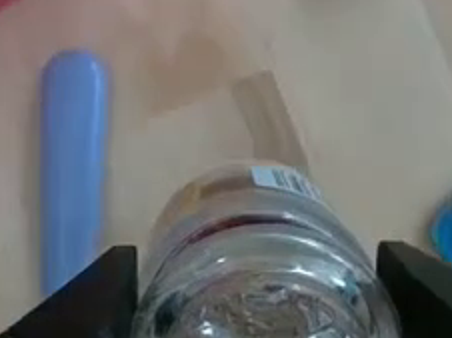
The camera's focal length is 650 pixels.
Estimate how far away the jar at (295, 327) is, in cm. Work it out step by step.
Physical size ≈ 3.5 cm
Edge pixels: (137, 327), (397, 327)
Apparent size = 397 − 137 = 260 px
Depth = focal length × physical size ÷ apparent size = 650 × 3.5 ÷ 260 = 8.8 cm
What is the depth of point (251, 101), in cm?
17.7
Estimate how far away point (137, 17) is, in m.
0.18
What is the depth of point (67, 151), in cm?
17.6
